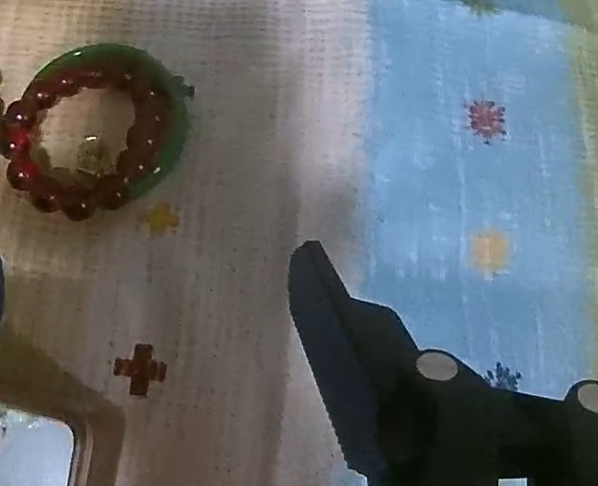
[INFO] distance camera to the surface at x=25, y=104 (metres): 0.21
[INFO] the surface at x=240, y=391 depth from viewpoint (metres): 0.20
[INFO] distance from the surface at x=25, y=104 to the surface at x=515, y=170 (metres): 0.21
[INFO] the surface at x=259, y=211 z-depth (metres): 0.22
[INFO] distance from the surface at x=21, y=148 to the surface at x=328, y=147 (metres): 0.12
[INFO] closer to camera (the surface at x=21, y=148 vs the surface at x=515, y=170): surface at x=21, y=148
